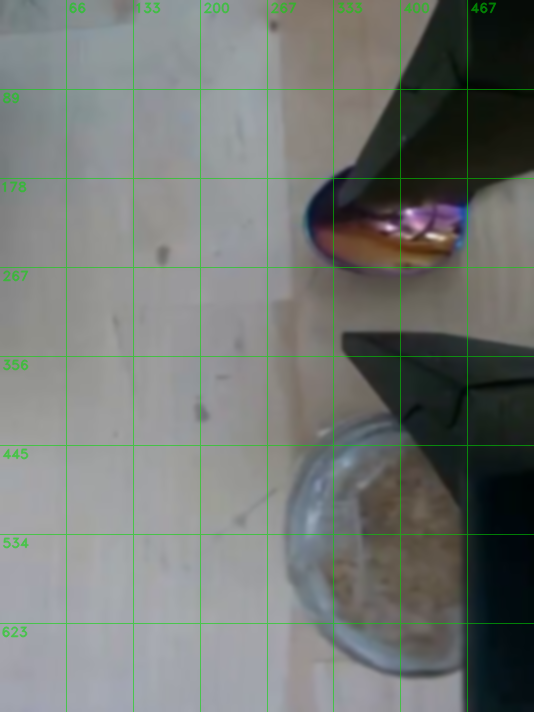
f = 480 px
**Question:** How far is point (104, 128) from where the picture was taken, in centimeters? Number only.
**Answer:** 14.3

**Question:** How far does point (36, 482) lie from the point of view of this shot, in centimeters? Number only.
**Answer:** 12.9

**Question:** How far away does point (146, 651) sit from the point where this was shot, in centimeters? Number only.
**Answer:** 12.2

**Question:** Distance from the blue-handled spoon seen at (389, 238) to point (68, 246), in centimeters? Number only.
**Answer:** 9.1

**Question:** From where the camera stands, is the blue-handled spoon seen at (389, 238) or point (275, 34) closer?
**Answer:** blue-handled spoon seen at (389, 238)

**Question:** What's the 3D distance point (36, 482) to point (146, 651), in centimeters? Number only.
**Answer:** 5.0

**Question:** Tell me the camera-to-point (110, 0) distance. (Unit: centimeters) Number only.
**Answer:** 15.0

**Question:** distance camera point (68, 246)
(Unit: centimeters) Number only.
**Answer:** 13.8

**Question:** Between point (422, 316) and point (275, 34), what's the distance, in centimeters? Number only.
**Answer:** 10.1

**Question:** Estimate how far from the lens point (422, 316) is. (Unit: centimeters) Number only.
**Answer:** 13.0

